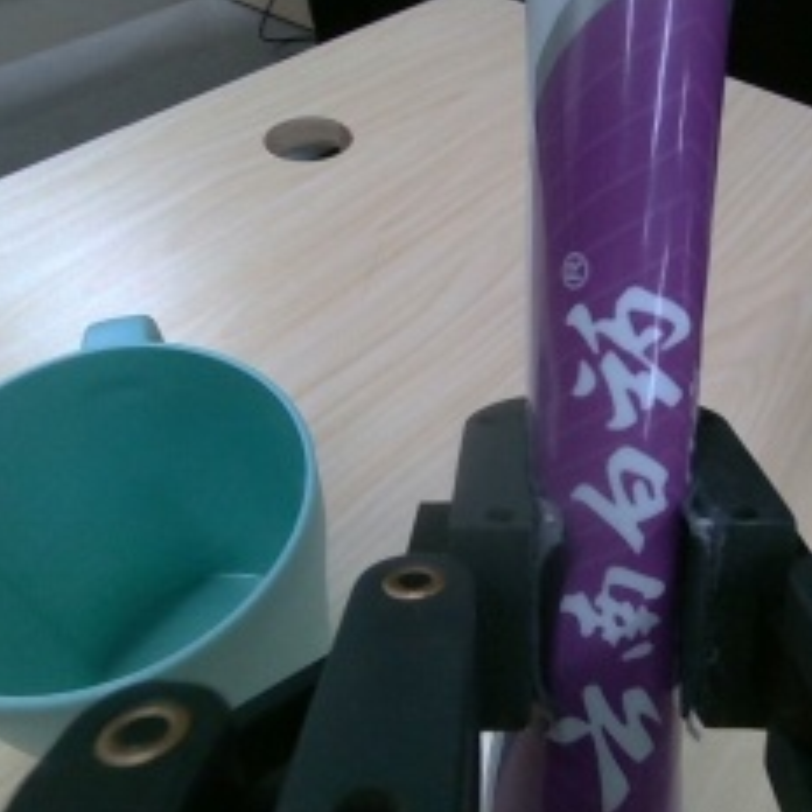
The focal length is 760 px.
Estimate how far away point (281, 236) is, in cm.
37.3
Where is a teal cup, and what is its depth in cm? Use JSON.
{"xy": [89, 551], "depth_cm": 20.5}
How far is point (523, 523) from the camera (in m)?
0.078
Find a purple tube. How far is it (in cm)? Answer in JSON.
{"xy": [624, 47], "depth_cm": 7.5}
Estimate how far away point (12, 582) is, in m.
0.181
